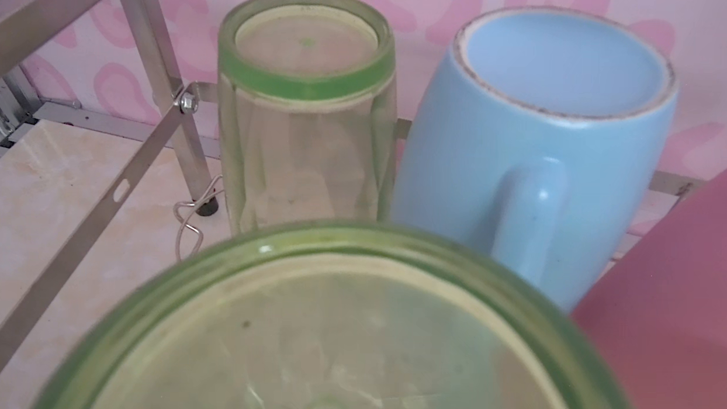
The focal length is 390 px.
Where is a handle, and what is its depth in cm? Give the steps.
Pixel: (534, 187)
Opposite edges: (499, 208), (556, 226)
Size in pixels = √((556 − 499)² + (226 − 208)²) = 60 px
Real size ≈ 1.4 cm
Distance from the camera = focal length × real size ÷ size in pixels = 390 × 1.4 ÷ 60 = 9.1 cm
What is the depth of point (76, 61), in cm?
32.2
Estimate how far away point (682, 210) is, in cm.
12.6
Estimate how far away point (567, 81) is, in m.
0.099
